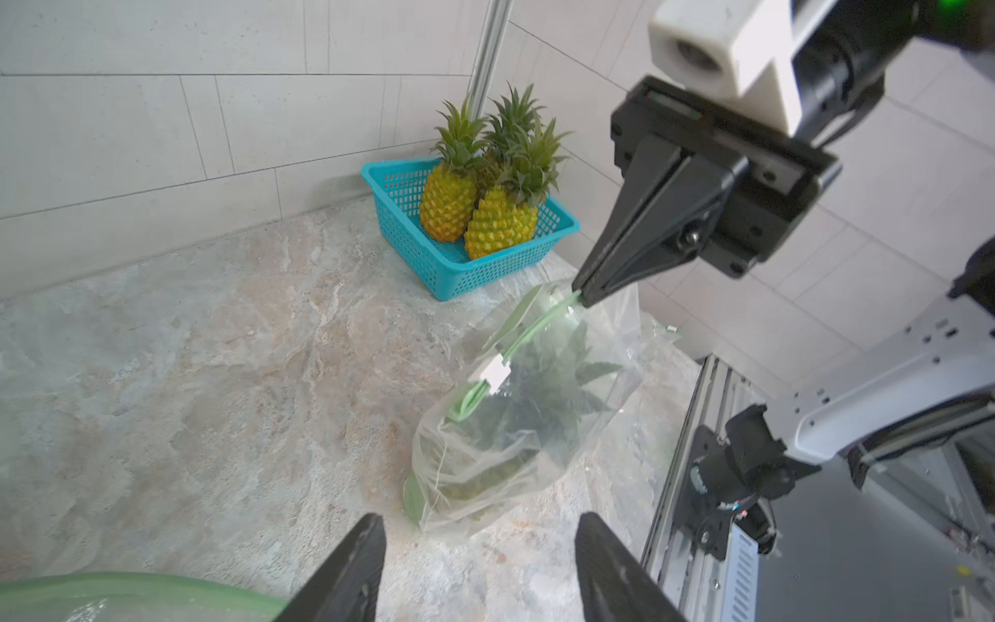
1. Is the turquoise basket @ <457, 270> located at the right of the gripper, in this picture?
No.
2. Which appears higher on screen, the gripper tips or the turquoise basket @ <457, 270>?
The turquoise basket @ <457, 270>.
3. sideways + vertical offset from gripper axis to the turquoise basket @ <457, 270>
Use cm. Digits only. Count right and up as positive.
(-3.6, -6.7)
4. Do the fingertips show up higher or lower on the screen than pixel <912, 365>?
Lower.
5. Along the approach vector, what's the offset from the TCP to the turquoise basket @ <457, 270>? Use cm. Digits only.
40.3
